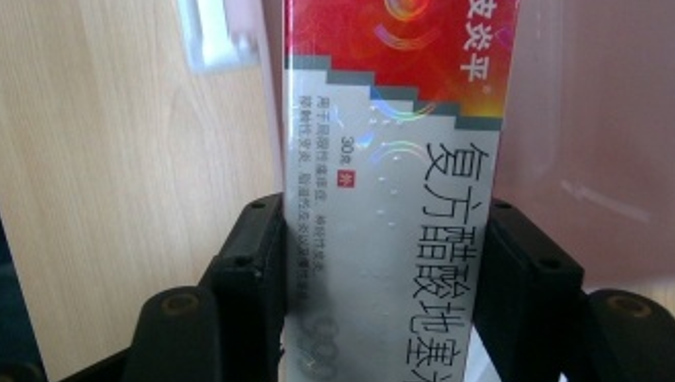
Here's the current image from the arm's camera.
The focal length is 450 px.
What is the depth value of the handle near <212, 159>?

Handle not found.

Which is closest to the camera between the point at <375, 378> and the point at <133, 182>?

The point at <375, 378>.

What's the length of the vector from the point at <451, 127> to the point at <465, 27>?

1.8 cm.

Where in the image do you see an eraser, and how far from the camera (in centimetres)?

Not in this picture.

